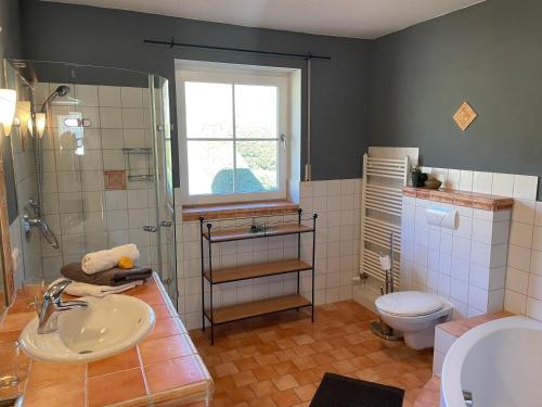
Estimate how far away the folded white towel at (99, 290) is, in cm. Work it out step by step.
Edge pixels: (68, 285), (141, 284)
Physical size ≈ 33.1 cm
Size in the image = √((141 − 68)² + (285 − 284)²) = 73 px
Focal length ≈ 400 px
Depth = focal length × physical size / size in the image = 400 × 33.1 / 73 = 181.4 cm
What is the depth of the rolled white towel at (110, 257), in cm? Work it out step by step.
Edge pixels: (80, 266), (139, 251)
Physical size ≈ 29.0 cm
Size in the image = √((139 − 80)² + (266 − 251)²) = 61 px
Depth = focal length × physical size / size in the image = 400 × 29.0 / 61 = 190.2 cm
